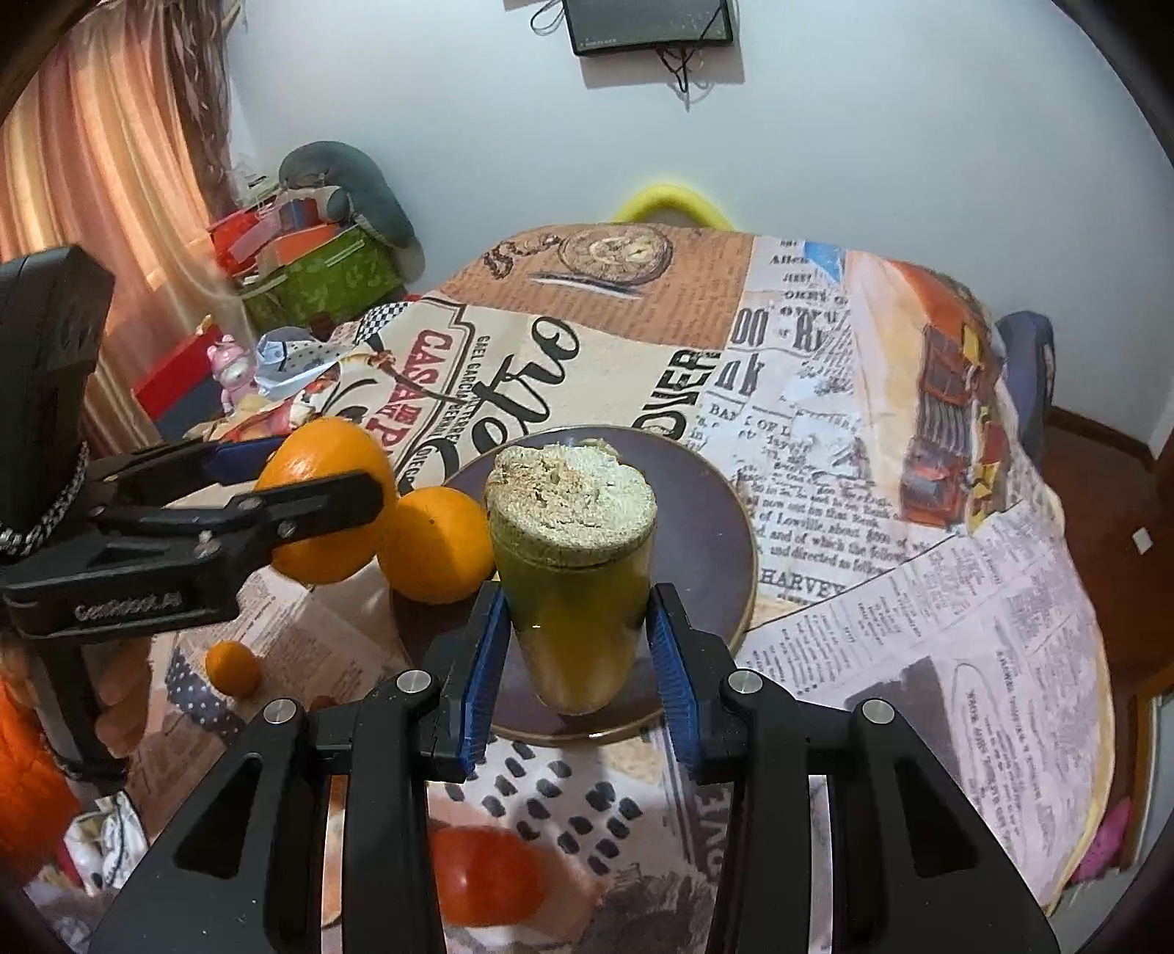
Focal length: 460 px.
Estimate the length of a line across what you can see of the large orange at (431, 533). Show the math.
Actual span: about 6.0 cm
Edges: (425, 488), (442, 603)
Apparent span = sqrt((442 - 425)^2 + (603 - 488)^2) = 116 px
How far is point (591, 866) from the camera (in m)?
0.141
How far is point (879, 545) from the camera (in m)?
0.216
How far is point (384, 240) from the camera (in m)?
1.316
